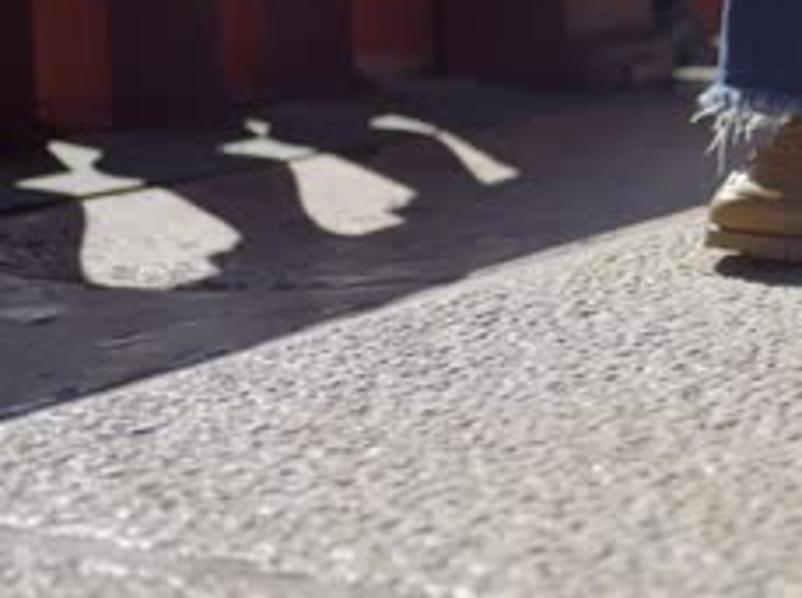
<question>From the camera, how far is the railing base at pixel [127, 47] (meters)?</question>
<answer>3.51 meters</answer>
